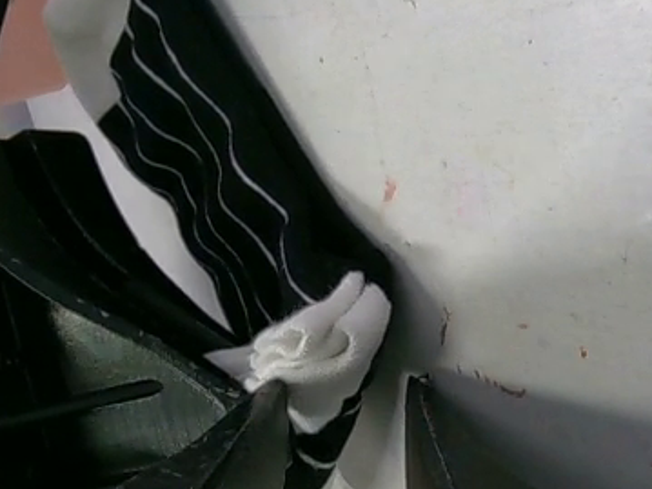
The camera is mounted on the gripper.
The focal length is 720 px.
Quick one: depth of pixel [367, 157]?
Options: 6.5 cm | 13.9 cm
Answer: 13.9 cm
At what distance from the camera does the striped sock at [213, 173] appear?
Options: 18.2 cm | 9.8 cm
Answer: 18.2 cm
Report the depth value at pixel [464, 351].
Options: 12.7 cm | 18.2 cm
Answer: 12.7 cm
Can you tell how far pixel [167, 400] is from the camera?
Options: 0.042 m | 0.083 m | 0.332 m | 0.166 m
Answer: 0.166 m
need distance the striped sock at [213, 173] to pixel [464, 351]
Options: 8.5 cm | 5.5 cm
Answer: 8.5 cm
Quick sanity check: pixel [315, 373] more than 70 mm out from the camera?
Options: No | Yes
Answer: Yes
